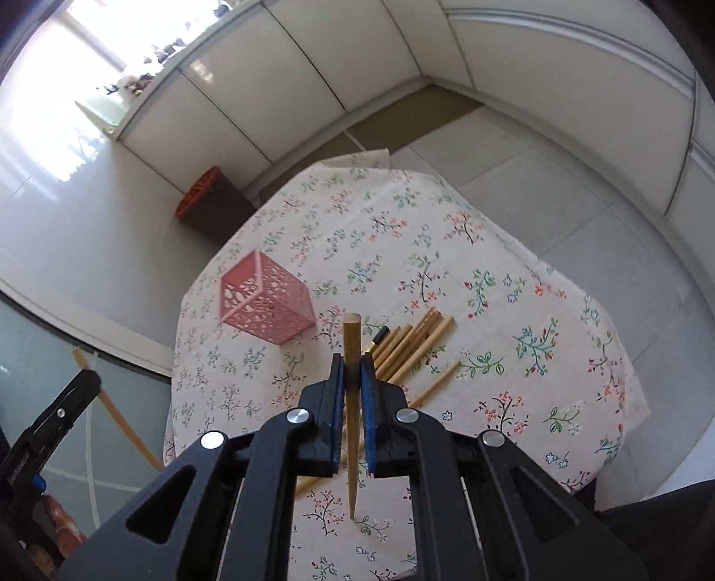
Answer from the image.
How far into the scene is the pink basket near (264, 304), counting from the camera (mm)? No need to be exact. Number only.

290

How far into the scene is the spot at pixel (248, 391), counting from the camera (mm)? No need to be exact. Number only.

354

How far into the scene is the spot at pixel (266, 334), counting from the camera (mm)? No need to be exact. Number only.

336

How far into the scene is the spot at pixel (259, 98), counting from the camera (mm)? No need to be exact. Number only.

847

